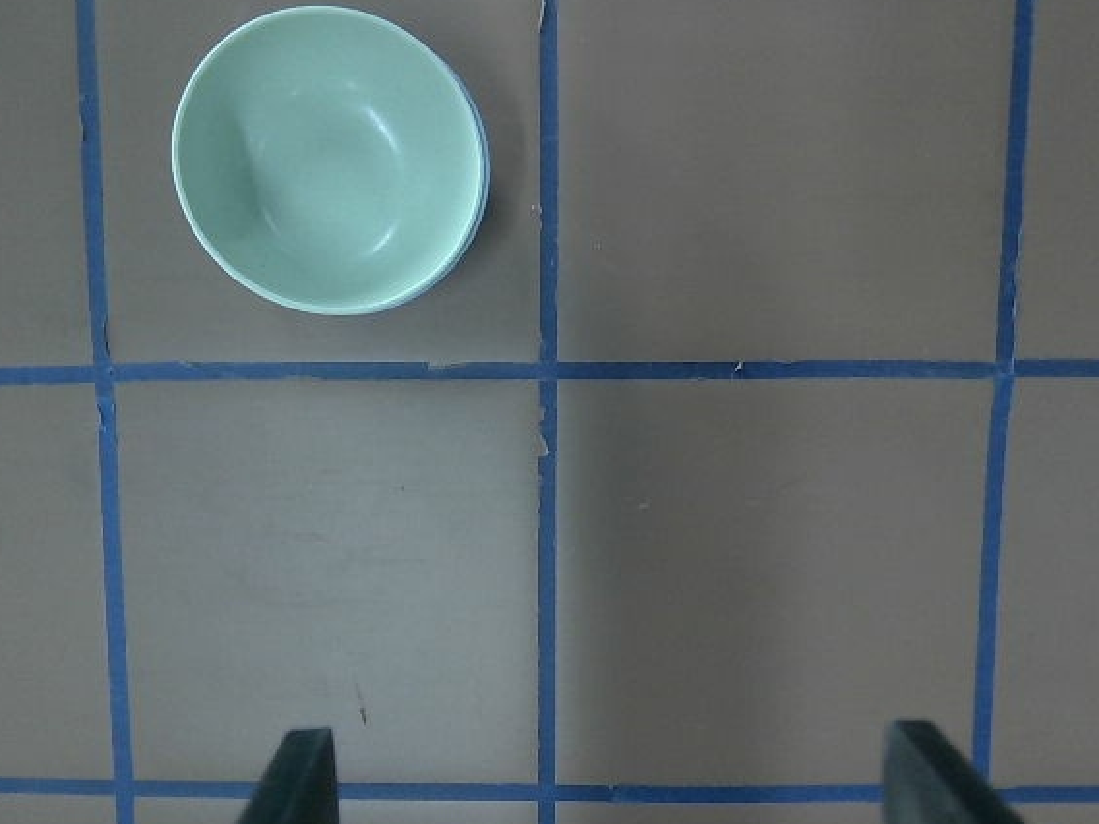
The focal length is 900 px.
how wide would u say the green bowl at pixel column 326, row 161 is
Around 143mm across.

